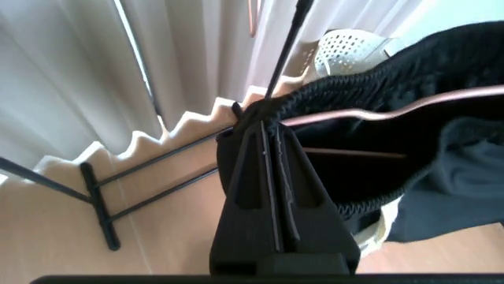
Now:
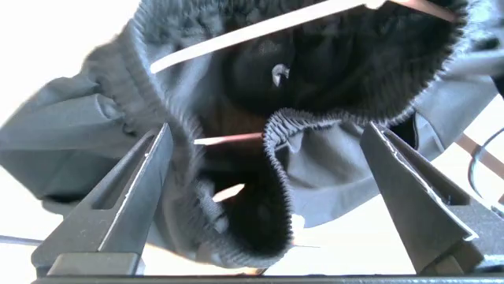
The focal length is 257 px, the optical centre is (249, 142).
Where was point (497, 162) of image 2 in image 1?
out of view
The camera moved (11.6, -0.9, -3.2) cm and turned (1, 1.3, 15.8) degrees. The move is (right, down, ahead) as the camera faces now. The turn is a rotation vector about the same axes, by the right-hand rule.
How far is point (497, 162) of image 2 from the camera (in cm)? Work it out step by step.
Match in image 1: out of view, so can't triangulate
Depth ≈ 127.2 cm
